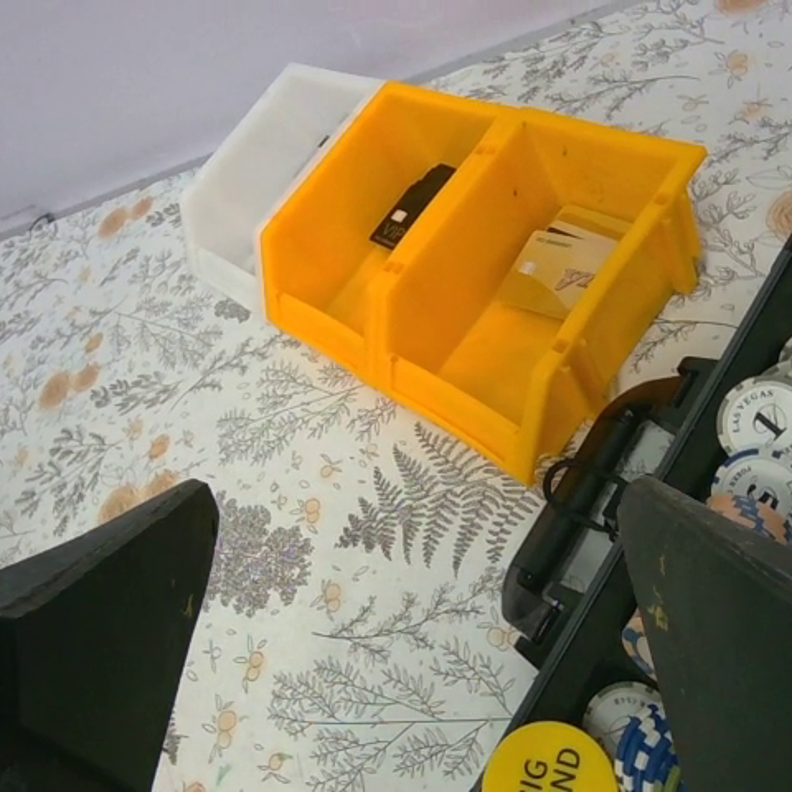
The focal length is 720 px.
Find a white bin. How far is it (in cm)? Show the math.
Location: (258, 182)
Edges: (206, 281), (321, 68)
Span in the image = √((321 − 206)² + (281 − 68)²) = 242 px
Real span ≈ 18.4 cm
Depth = focal length × real span / span in the image = 720 × 18.4 / 242 = 54.7 cm
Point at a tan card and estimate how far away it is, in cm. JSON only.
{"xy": [560, 263], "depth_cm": 42.5}
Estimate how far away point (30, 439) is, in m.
0.63
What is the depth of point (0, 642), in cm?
7.4
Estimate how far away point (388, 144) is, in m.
0.50
